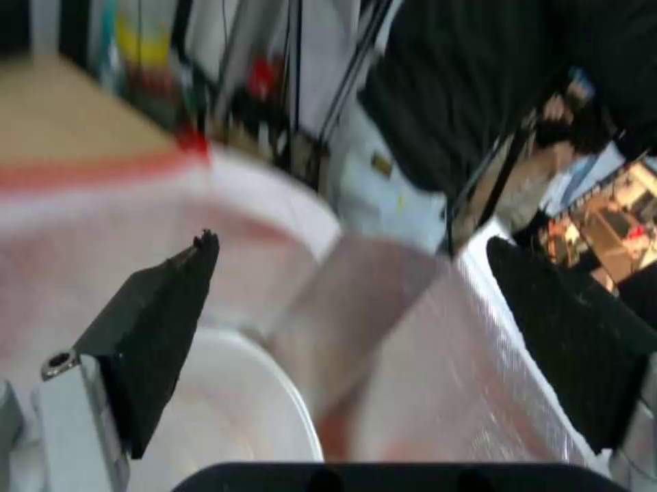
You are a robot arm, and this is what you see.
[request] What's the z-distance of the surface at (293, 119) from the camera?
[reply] The surface at (293, 119) sits about 2.350m away.
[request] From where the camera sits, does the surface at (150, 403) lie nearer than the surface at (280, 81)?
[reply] Yep.
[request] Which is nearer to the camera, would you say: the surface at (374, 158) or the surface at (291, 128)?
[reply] Pretty sure it's the surface at (374, 158).
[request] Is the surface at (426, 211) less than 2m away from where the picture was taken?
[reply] Yep.
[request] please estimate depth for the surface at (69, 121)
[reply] Around 0.545m.
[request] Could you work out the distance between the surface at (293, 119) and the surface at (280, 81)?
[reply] Somewhere around 0.209m.
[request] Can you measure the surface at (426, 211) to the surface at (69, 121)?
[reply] About 0.753m, straight-line.
